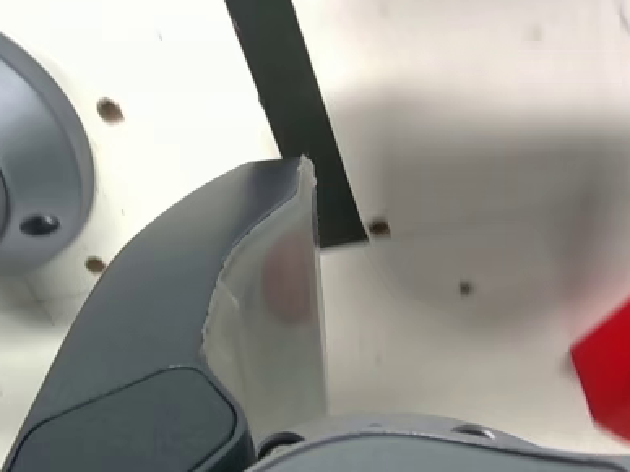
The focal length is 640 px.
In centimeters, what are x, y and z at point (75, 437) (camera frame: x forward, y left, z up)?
(7.0, 2.7, -2.2)

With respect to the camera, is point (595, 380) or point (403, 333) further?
point (403, 333)

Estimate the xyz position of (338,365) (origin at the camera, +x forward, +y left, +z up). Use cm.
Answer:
(27.5, -1.0, -5.6)

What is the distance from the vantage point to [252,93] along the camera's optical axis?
208 millimetres

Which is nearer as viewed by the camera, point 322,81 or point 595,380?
point 322,81

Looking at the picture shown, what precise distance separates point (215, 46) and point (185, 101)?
0.02 metres

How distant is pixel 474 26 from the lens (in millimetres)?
190

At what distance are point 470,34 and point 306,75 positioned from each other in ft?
0.17

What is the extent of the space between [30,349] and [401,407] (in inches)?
6.73

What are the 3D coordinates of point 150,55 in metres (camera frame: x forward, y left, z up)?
(0.204, 0.054, 0.059)

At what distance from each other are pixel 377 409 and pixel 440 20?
17.4cm

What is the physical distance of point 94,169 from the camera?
0.23 m

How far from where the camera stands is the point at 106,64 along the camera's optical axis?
0.678 ft

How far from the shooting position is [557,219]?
22.5cm

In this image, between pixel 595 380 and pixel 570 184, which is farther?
pixel 595 380

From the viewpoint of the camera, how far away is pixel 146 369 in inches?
3.01

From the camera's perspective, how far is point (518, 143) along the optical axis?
0.21 metres

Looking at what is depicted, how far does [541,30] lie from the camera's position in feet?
0.62

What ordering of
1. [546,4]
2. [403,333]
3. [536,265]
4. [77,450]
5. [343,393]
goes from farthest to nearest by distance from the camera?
[343,393] > [403,333] > [536,265] > [546,4] > [77,450]

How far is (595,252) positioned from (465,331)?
59mm

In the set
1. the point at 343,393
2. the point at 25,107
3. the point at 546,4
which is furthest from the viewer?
the point at 343,393

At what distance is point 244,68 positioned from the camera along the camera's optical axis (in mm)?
204

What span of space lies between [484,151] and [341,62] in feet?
0.19
